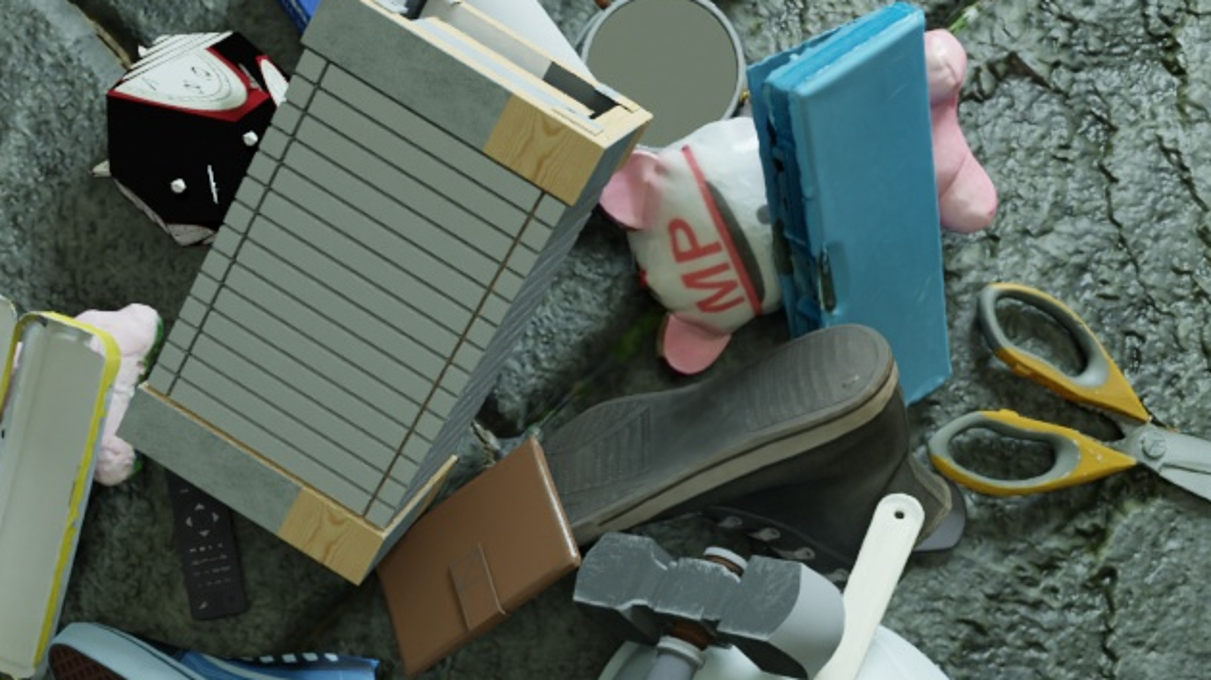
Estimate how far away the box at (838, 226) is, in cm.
92.0
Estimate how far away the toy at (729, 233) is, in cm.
96.5
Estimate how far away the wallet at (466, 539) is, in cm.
94.4
